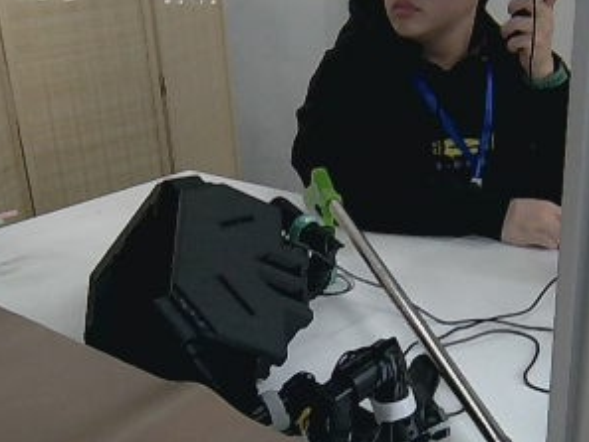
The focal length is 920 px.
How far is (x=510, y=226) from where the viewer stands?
1.30 m

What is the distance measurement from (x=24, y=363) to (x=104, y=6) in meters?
1.59

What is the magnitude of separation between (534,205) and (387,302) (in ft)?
0.98

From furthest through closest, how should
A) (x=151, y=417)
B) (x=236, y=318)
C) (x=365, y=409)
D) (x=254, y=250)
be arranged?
(x=254, y=250), (x=236, y=318), (x=365, y=409), (x=151, y=417)

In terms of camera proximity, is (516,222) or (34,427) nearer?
(34,427)

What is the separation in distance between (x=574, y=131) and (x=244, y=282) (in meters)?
0.52

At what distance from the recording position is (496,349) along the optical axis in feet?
3.29

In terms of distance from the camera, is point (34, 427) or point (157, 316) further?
point (157, 316)

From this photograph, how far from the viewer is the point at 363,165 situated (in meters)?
1.48

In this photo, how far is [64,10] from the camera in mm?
2179

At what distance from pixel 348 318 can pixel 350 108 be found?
0.52m

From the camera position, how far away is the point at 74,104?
223.3cm

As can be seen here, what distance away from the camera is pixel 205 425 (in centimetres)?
69.3

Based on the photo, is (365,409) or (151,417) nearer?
(151,417)

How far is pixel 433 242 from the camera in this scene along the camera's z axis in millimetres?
1331

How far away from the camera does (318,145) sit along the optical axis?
1.51 metres

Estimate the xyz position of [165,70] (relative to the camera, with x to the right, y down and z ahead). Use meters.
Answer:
(-0.332, -0.386, 2.426)

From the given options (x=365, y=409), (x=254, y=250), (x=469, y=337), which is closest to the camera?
(x=365, y=409)

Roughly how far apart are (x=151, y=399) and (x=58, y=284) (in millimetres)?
551

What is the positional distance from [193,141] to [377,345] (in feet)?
6.09

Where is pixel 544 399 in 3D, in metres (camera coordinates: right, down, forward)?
(0.249, 0.177, 0.896)

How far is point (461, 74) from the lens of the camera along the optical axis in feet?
5.03

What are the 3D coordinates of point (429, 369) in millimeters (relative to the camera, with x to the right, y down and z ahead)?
(135, 148, 904)
